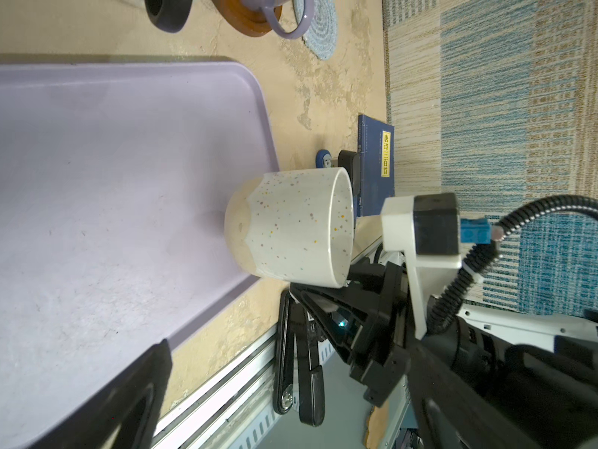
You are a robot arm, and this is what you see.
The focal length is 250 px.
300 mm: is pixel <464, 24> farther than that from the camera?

yes

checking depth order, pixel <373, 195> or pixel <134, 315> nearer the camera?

pixel <134, 315>

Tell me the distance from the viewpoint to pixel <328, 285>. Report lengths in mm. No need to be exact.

approx. 189 mm

